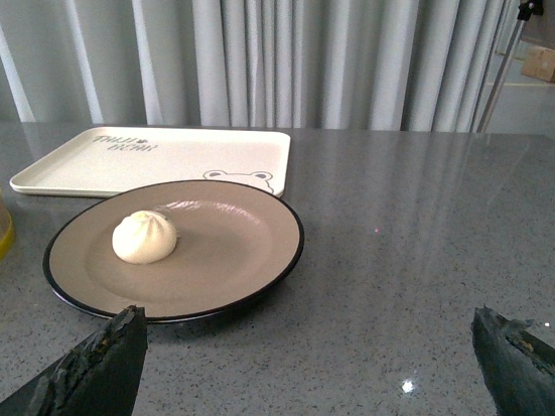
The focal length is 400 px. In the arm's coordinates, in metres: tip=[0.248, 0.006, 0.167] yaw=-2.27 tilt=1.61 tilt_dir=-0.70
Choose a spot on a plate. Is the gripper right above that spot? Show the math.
Plate: pixel (240, 244)
Going straight down, the gripper lands: below the picture
Error right in the picture ≈ -0.040 m
Error up in the picture ≈ 0.260 m
Picture right, in the arm's axes = (cos(yaw), sin(yaw)) = (cos(-2.27), sin(-2.27)) = (-0.644, -0.765)
Picture up, in the arm's axes = (-sin(yaw), cos(yaw)) = (0.765, -0.644)
Move = error right · picture right + error up · picture up = -0.040 · (-0.644, -0.765) + 0.260 · (0.765, -0.644) = (0.225, -0.137) m
New position = tip + move = (0.248, 0.006) + (0.225, -0.137) = (0.473, -0.131) m
Distance to move = √(0.225² + (-0.137)²) = 0.263 m
Lined up (within 0.02 m)? 0.263 ≥ 0.02, so no
